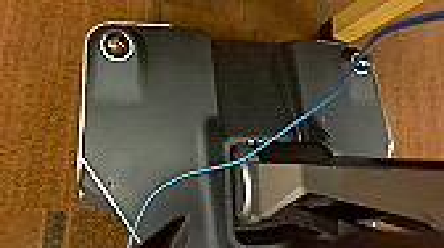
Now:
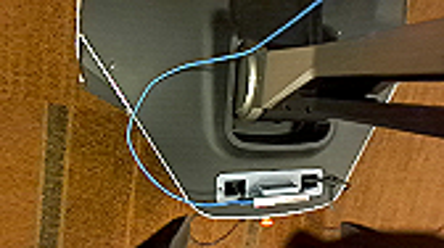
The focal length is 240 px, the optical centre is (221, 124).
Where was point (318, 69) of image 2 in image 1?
[307, 187]
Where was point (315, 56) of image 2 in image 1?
[304, 174]
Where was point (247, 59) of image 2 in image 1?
[240, 166]
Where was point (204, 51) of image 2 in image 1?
[200, 157]
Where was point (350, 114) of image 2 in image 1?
[347, 239]
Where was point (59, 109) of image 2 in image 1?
[57, 215]
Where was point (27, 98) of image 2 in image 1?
[26, 209]
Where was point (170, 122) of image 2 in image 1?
hidden
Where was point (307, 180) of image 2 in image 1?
out of view
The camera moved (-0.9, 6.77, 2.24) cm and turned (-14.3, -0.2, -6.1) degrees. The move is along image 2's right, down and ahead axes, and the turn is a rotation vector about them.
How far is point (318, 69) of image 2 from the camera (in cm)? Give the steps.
Same point in image 1: (307, 187)
Lens distortion: small
Corrected for the turn = (307, 187) rotated by (14.3, 0.2, 6.1) degrees = (301, 134)
Disparity in y = 134 − 69 = 65 px
Pixels from centre = 134 − 124 = 10 px
Depth = (focal length × move down − pixels from centre × move ahead) ÷ disparity = (240 × 6.77 − 10 × 2.24) ÷ 65 = (1624.8 − 22.4) ÷ 65 = 1602.4 ÷ 65 = 24.7 cm
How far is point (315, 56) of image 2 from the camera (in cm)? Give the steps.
Same point in image 1: (304, 174)
Lens distortion: small
Corrected for the turn = (304, 174) rotated by (14.3, 0.2, 6.1) degrees = (300, 122)
Disparity in y = 122 − 56 = 66 px
Pixels from centre = 122 − 124 = -2 px
Depth = (focal length × move down − pixels from centre × move ahead) ÷ disparity = (240 × 6.77 − (-2) × 2.24) ÷ 66 = (1624.8 − (-4.48)) ÷ 66 = 1629.28 ÷ 66 = 24.7 cm
